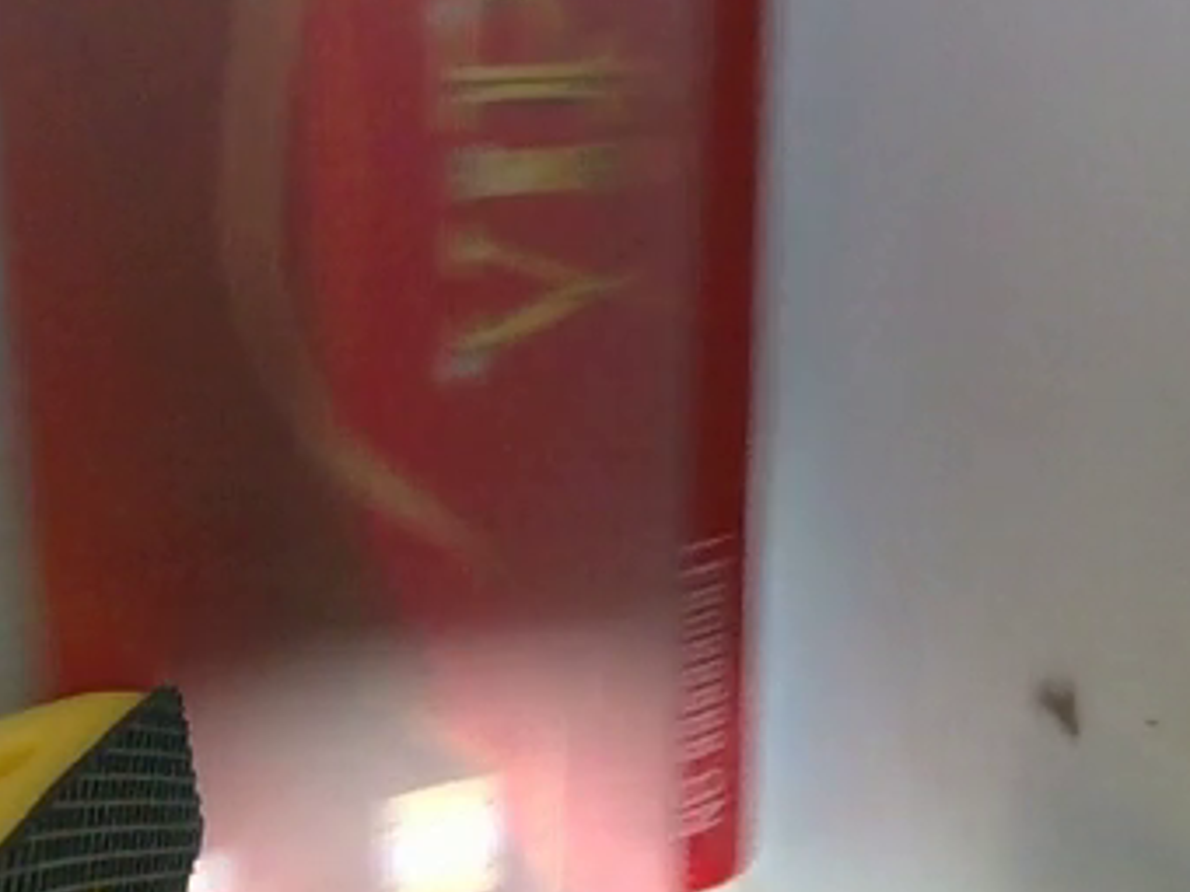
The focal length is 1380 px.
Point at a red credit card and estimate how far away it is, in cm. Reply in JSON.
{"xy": [372, 117], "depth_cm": 9.8}
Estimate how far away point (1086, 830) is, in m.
0.081
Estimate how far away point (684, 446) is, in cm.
11.6
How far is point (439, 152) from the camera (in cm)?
10.1
